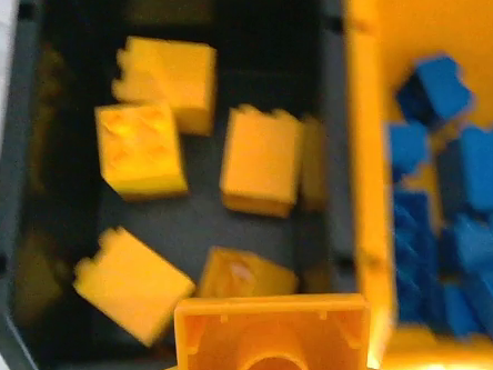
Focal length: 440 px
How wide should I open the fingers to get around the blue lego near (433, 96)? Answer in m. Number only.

0.032

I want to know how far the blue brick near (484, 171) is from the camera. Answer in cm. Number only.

20.2

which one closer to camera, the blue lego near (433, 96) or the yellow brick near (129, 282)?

yellow brick

